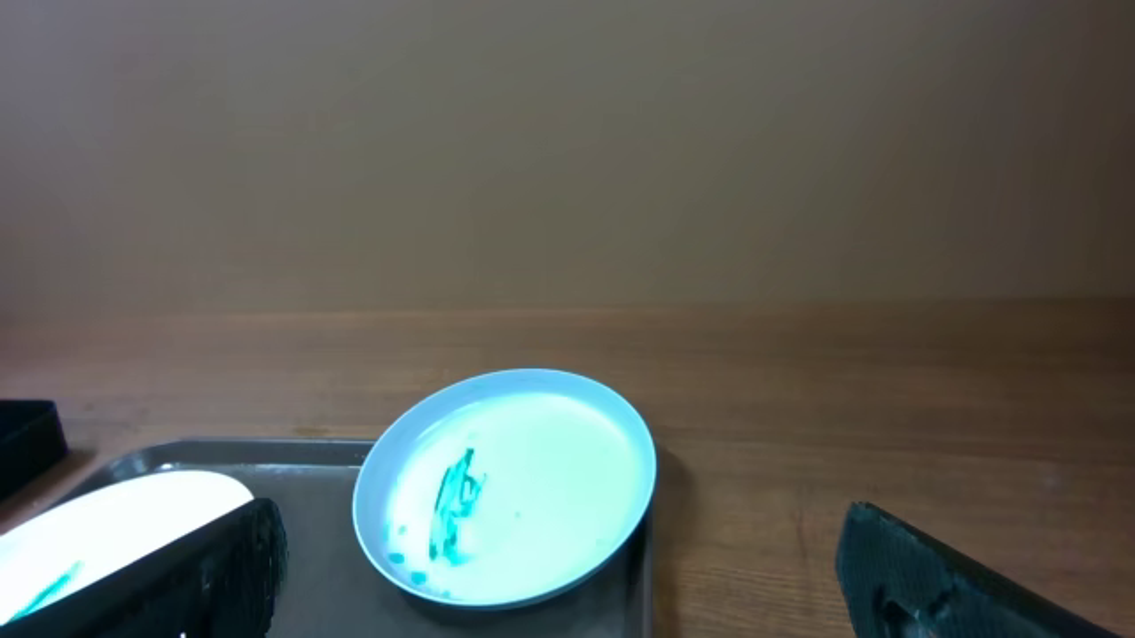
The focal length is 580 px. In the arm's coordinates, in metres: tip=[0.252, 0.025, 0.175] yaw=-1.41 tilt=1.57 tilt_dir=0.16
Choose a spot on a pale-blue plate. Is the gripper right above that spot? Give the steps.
Pale-blue plate: at (506, 488)
Going straight down, the gripper lands: below the picture
Offset right in the picture ≈ -0.052 m
Offset up in the picture ≈ 0.207 m
Picture right, in the arm's axes = (cos(yaw), sin(yaw)) = (cos(-1.41), sin(-1.41)) = (0.160, -0.987)
Picture up, in the arm's axes = (-sin(yaw), cos(yaw)) = (0.987, 0.160)
Move = offset right × picture right + offset up × picture up = -0.052 × (0.160, -0.987) + 0.207 × (0.987, 0.160) = (0.196, 0.084) m
Target = tip + move = (0.252, 0.025) + (0.196, 0.084) = (0.448, 0.109) m
Length of the move = √(0.196² + 0.084²) = 0.213 m
Lined up (within 0.02 m)? 0.213 ≥ 0.02, so no
